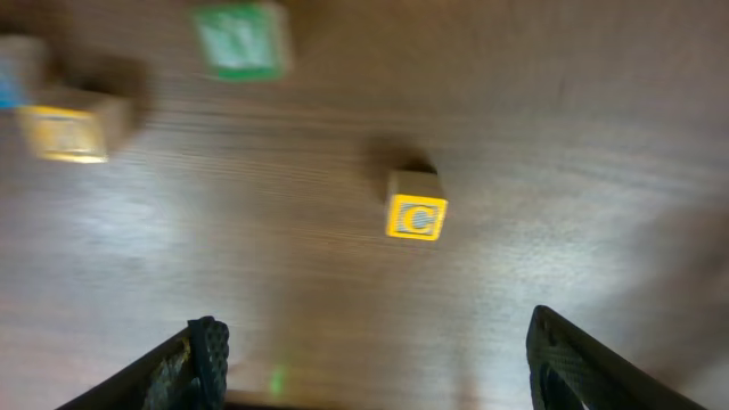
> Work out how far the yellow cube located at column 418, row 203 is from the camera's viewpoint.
Somewhere near 0.19 meters.
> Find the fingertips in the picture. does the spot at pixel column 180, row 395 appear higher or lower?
The spot at pixel column 180, row 395 is lower in the picture.
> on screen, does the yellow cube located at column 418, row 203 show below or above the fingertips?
In the picture, the yellow cube located at column 418, row 203 is above the fingertips.
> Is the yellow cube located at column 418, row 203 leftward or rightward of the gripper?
It's right for the yellow cube located at column 418, row 203.
